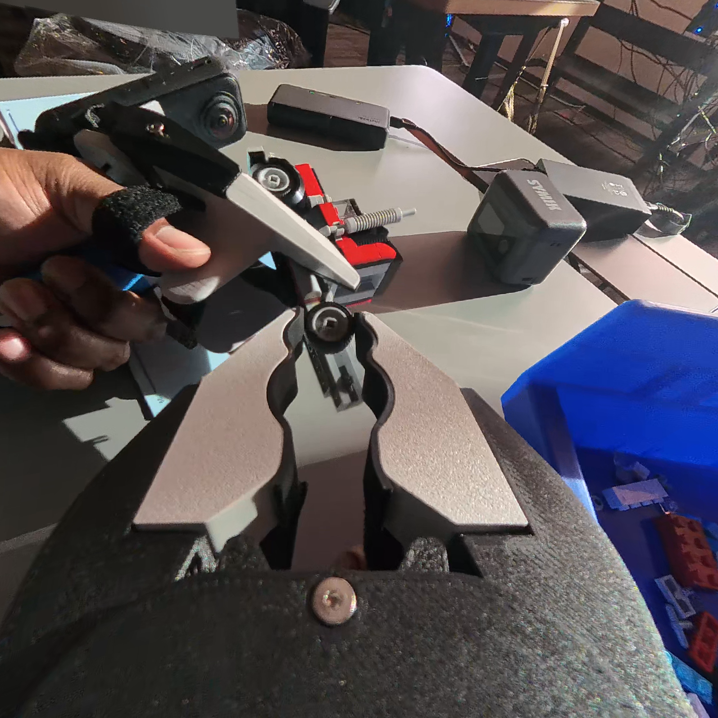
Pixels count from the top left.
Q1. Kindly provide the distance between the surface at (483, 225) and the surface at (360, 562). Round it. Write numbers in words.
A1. Twenty-seven centimetres.

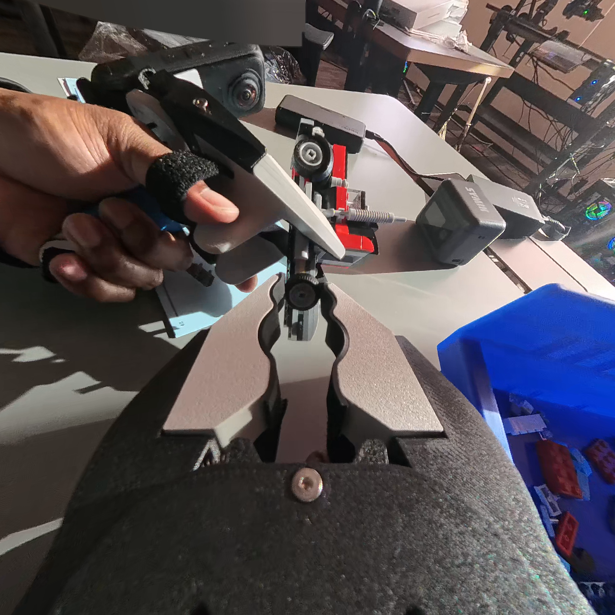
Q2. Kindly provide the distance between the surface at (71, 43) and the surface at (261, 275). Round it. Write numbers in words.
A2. Two hundred ninety-eight centimetres.

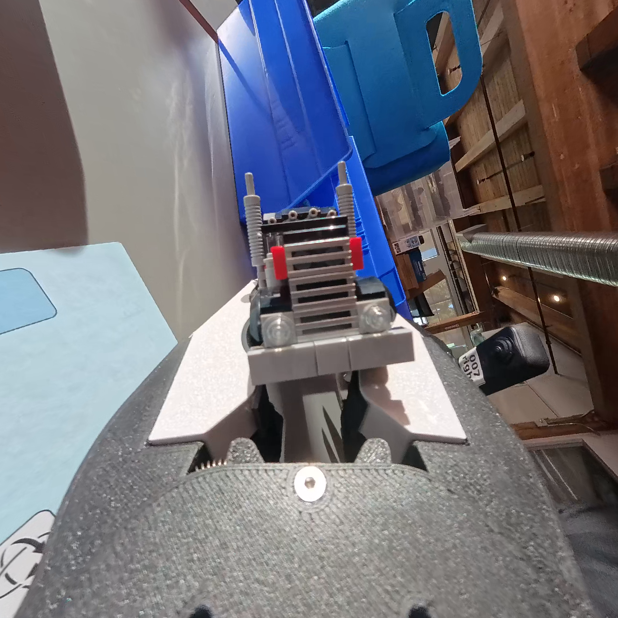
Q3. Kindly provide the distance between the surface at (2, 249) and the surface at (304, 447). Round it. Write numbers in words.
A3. Twenty centimetres.

